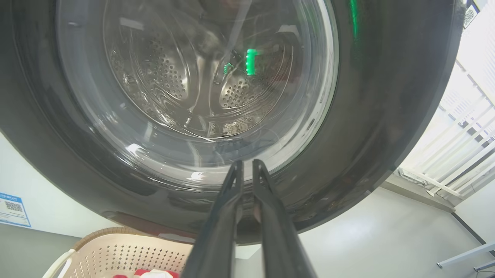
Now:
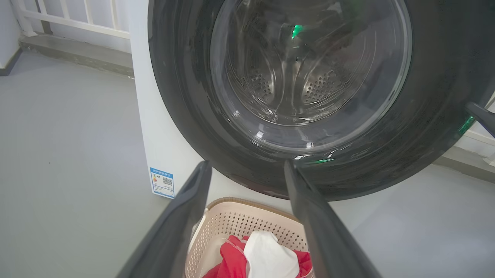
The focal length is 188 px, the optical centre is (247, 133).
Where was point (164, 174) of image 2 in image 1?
[6, 197]
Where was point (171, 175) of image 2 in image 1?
[17, 199]
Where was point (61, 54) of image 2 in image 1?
out of view
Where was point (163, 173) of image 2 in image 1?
[4, 196]
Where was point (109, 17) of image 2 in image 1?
out of view
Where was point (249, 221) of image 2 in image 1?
[144, 252]
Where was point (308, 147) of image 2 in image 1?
[217, 165]
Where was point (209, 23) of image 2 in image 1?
out of view
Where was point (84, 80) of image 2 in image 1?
out of view
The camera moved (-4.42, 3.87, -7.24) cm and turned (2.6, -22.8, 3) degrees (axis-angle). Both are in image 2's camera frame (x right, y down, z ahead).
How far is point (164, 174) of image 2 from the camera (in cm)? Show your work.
In image 1: (6, 197)
Lens distortion: too large to triangulate
Depth by eye ≈ 50.3 cm
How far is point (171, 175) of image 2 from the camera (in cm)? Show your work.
In image 1: (17, 199)
Lens distortion: too large to triangulate
Depth by eye ≈ 50.0 cm
